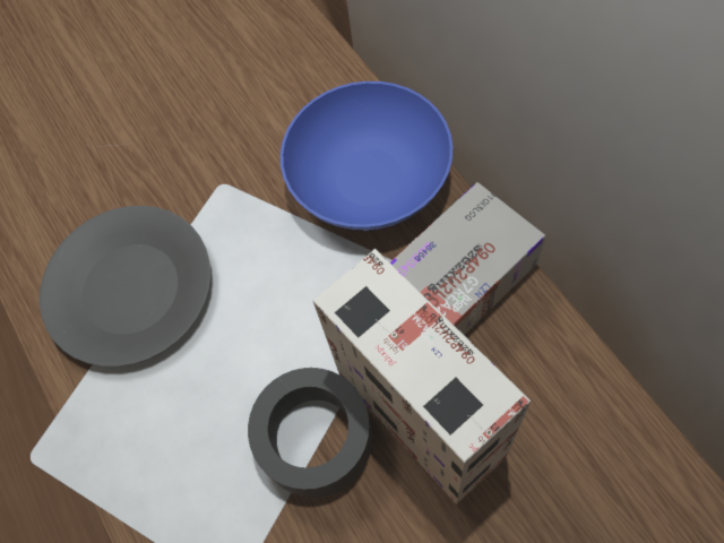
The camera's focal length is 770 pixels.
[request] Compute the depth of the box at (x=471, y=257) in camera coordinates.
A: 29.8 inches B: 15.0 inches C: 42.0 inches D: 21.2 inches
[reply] A
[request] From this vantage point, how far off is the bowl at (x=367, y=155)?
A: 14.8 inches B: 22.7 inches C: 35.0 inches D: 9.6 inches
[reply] C
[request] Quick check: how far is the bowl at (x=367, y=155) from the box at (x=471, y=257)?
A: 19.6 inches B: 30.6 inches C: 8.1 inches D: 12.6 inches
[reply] C
